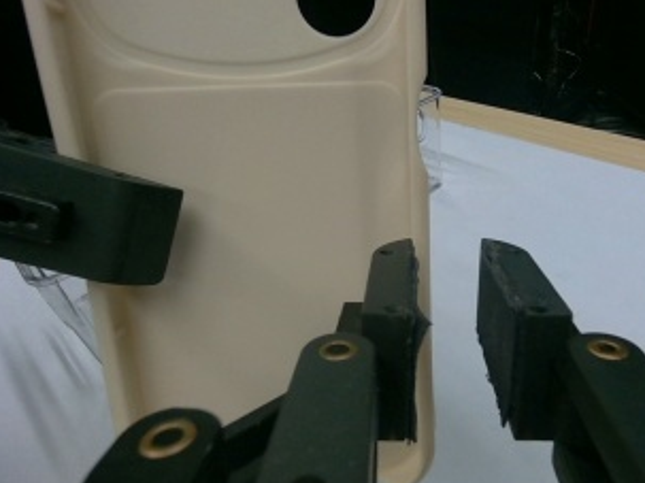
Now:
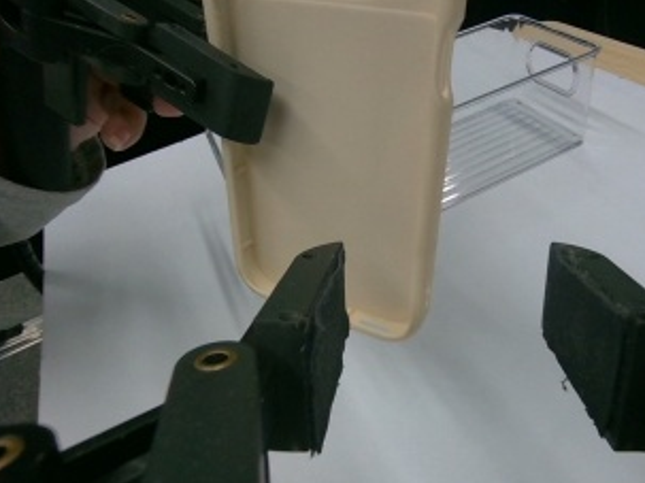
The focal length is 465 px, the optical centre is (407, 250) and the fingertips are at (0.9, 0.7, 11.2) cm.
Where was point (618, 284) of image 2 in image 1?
[526, 277]
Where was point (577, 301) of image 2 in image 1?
[494, 295]
